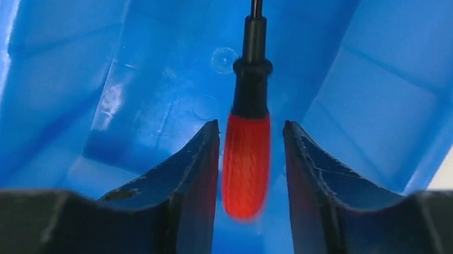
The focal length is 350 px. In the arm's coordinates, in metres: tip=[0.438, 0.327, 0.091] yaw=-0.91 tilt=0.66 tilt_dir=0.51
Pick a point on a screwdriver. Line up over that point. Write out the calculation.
Screwdriver: pixel (246, 164)
Where the gripper would land: (252, 128)
Gap right in the image ≈ -0.003 m
Gap up in the image ≈ -0.014 m
Image right, in the arm's axes = (cos(yaw), sin(yaw)) = (cos(-0.91), sin(-0.91)) = (0.614, -0.790)
Image up, in the arm's axes = (-sin(yaw), cos(yaw)) = (0.790, 0.614)
Move = gap right · image right + gap up · image up = -0.003 · (0.614, -0.790) + (-0.014) · (0.790, 0.614) = (-0.013, -0.006) m
Goal = tip + move = (0.438, 0.327) + (-0.013, -0.006) = (0.425, 0.321) m
Length of the move = √((-0.013)² + (-0.006)²) = 0.014 m
Lined up before the move (within 0.02 m)? 0.014 < 0.02, so yes
